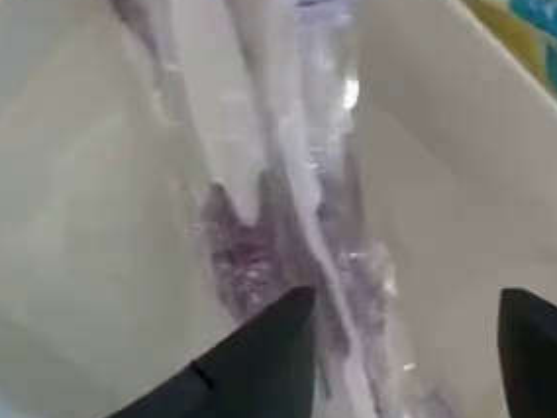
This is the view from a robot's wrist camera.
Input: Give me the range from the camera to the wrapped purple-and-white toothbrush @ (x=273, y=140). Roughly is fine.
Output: Estimated at 14cm.
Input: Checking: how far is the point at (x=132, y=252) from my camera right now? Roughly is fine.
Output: Around 20cm.
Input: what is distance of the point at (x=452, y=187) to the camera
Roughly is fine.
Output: Its depth is about 21cm.
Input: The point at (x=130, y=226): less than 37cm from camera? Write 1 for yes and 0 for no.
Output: 1
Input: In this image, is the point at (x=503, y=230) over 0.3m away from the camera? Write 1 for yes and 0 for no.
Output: 0
